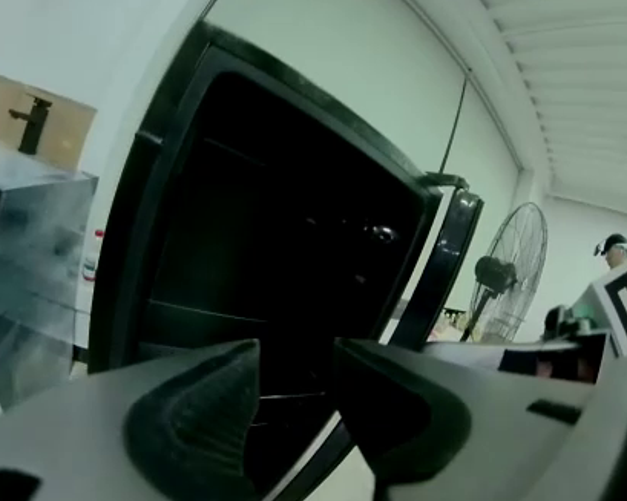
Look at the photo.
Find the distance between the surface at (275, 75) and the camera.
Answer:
Somewhere near 16.5 centimetres.
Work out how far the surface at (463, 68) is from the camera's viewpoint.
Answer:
That's 138.8 centimetres.
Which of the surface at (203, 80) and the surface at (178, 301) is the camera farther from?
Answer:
Farther: the surface at (178, 301)
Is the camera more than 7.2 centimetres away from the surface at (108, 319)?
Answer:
Yes.
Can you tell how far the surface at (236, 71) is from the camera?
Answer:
It's roughly 14.9 centimetres from the lens.
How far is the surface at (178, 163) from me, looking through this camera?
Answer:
Estimated at 16.0 centimetres.
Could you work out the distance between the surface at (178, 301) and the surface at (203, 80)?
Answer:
About 41.5 centimetres.
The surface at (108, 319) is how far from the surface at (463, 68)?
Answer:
242.9 centimetres or so.
